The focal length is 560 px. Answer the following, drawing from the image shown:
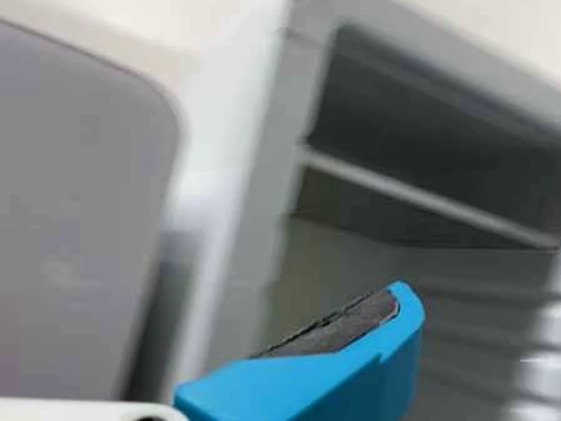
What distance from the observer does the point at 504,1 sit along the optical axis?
478mm

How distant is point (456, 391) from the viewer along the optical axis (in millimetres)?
344

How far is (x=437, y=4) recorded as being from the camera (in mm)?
465

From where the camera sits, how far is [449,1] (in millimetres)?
468

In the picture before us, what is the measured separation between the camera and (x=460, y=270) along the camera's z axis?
1.145 ft

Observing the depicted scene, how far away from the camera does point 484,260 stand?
0.351 meters

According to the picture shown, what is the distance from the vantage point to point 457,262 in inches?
13.75

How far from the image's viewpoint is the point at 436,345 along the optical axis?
34.3cm

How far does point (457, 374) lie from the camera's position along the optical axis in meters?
0.344
